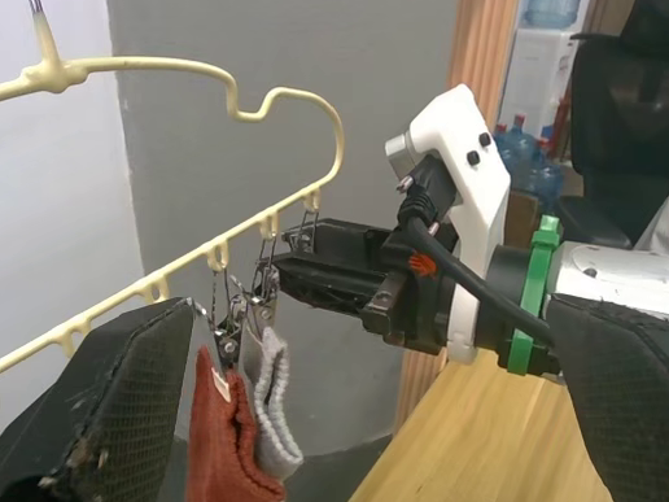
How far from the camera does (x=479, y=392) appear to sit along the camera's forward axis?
0.516m

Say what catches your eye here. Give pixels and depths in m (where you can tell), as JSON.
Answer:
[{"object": "rust red sock", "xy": [222, 478]}, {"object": "light grey sock", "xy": [274, 411], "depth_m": 0.193}]

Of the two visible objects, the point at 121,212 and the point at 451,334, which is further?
the point at 121,212

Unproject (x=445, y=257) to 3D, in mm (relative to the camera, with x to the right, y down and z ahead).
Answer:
(35, 2, 160)

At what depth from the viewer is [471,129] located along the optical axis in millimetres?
198

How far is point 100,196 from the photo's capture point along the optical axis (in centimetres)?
93.1

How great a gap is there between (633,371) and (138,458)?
7.4cm

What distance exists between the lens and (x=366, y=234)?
9.63 inches

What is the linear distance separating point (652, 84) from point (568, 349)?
1175mm

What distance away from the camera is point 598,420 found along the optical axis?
0.085 m

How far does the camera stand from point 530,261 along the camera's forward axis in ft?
0.705

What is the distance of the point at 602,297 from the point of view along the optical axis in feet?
0.661

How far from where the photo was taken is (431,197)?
17.2 centimetres

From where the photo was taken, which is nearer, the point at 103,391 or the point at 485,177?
the point at 103,391

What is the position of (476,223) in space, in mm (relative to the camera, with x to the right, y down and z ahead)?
(54, -10, 195)

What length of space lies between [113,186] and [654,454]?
1002 mm

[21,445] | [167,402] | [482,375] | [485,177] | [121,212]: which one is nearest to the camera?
[21,445]

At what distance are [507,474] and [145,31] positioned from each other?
2.717ft
